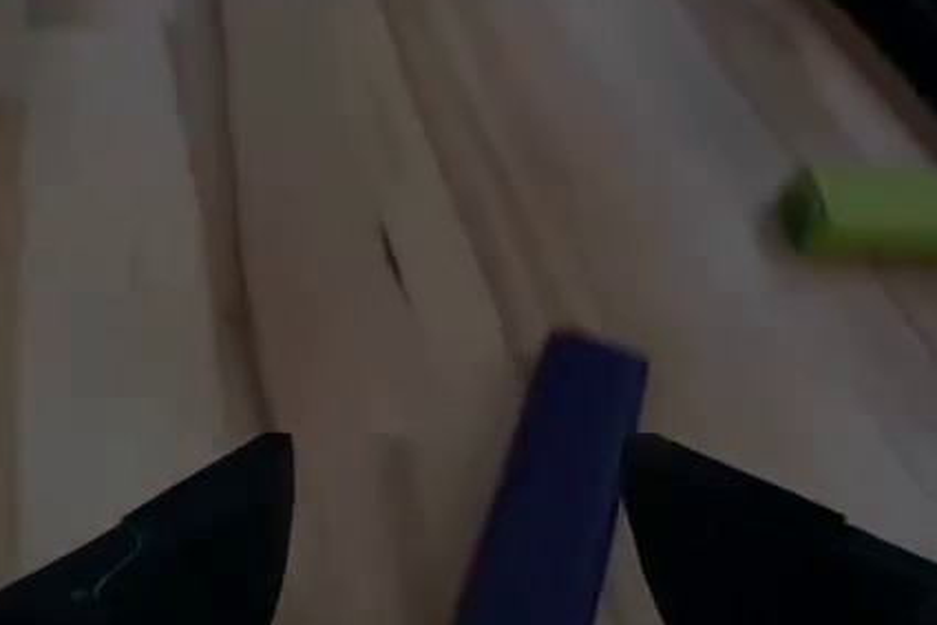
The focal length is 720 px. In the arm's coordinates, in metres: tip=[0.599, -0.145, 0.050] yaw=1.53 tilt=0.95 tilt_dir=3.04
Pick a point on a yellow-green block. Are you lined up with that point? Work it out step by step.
Yellow-green block: pixel (871, 213)
Spot straight below the gripper: (425, 559)
Gap right in the picture: about 0.126 m
Gap up in the picture: about 0.096 m
Picture right, in the arm's axes = (cos(yaw), sin(yaw)) = (cos(1.53), sin(1.53)) = (0.041, 0.999)
Picture up, in the arm's axes = (-sin(yaw), cos(yaw)) = (-0.999, 0.041)
Move = gap right * picture right + gap up * picture up = 0.126 * (0.041, 0.999) + 0.096 * (-0.999, 0.041) = (-0.091, 0.130) m
New position = tip + move = (0.599, -0.145) + (-0.091, 0.130) = (0.508, -0.015) m
Distance to move = sqrt((-0.091)^2 + 0.130^2) = 0.159 m
Lined up (within 0.02 m)? 0.159 >= 0.02, so no
